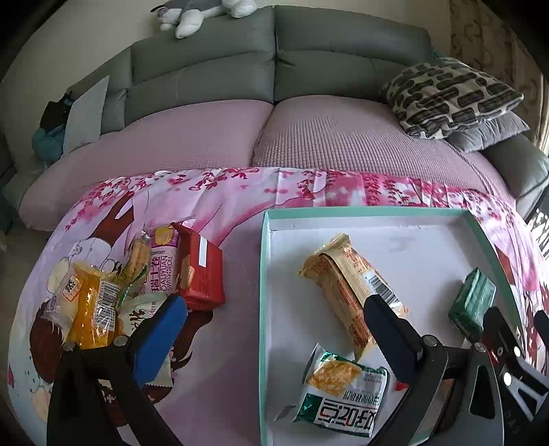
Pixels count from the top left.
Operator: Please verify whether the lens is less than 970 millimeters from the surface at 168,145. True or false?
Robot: true
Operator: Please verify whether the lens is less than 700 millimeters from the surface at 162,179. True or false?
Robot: true
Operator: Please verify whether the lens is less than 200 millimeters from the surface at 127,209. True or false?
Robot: false
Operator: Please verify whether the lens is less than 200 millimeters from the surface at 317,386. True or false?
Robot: true
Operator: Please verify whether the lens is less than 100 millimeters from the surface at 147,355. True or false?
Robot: true
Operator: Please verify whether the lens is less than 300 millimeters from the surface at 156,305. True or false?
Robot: true
